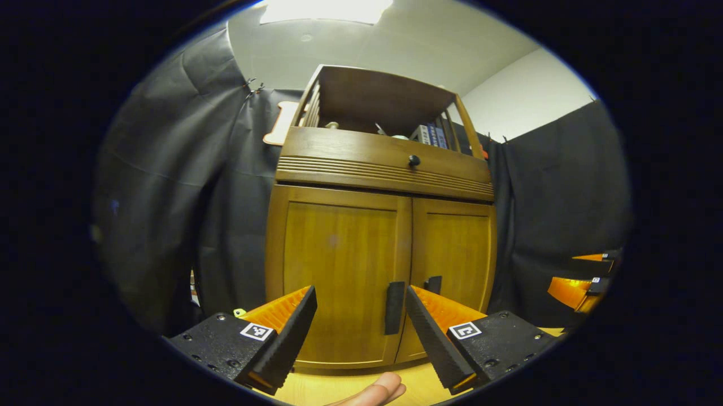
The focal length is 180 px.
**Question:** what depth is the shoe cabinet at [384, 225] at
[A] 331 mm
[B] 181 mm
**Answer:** [A]

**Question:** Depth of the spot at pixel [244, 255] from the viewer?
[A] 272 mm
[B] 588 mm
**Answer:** [B]

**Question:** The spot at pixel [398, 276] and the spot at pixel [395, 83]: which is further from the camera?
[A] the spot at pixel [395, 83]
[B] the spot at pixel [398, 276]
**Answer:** [A]

